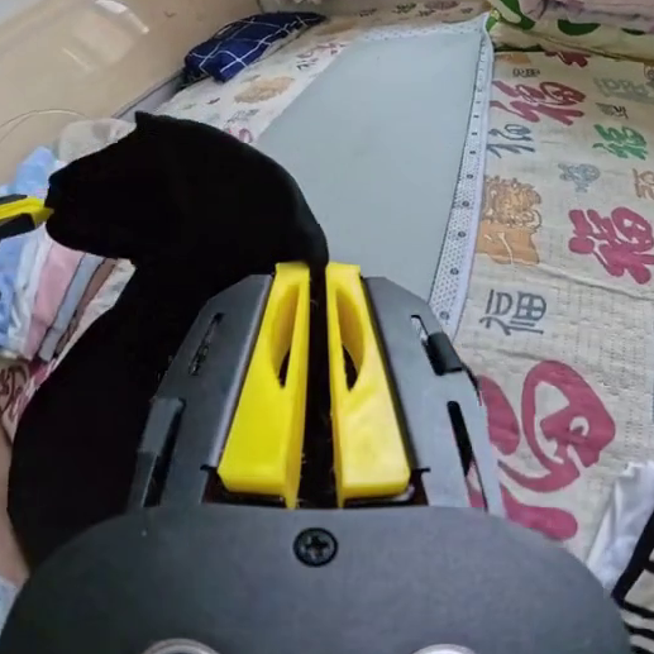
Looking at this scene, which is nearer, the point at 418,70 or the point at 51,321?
the point at 51,321

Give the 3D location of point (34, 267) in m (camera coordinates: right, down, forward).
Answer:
(-0.623, -0.105, 0.601)

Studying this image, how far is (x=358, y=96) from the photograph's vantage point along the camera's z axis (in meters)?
0.884

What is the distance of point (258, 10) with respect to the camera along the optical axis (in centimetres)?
172.7

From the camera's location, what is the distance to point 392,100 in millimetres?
827

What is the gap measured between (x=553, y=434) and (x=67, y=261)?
943 mm

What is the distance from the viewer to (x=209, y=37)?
60.88 inches

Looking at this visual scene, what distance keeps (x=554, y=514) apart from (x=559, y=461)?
2.48 inches

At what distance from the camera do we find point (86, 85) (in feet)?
3.824

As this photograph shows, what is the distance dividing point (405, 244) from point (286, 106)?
2.374 feet

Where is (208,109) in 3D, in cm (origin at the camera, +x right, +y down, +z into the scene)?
(-45.5, -81.6, 114.6)

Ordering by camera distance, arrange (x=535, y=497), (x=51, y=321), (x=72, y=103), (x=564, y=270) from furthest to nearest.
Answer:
(x=72, y=103), (x=51, y=321), (x=564, y=270), (x=535, y=497)

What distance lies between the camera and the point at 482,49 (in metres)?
0.901

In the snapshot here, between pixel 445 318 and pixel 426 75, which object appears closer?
pixel 445 318

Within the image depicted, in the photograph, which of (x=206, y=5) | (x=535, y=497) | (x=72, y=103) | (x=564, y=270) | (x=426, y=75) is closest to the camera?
(x=535, y=497)

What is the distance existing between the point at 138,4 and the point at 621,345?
2.285 metres

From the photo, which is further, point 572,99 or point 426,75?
point 426,75

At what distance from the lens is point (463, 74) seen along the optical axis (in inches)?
32.87

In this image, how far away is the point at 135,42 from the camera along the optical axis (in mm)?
1256

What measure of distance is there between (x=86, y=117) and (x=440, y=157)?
1581mm

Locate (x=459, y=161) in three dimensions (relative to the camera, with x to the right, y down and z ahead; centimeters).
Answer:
(27.2, -32.5, 64.0)

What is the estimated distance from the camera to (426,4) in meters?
1.374

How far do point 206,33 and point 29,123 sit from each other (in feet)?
3.733
